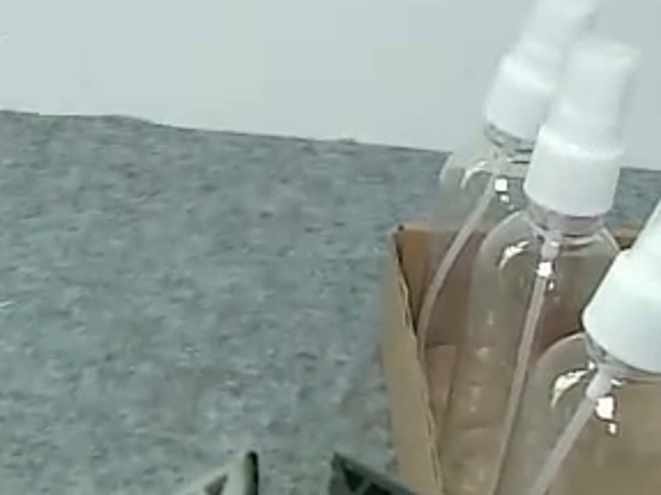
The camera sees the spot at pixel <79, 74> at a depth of 0.600 metres.
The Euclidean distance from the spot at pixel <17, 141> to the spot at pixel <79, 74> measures 0.074 metres.
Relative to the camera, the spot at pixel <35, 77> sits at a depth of 0.599 metres.
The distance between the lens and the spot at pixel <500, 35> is 0.595 metres.
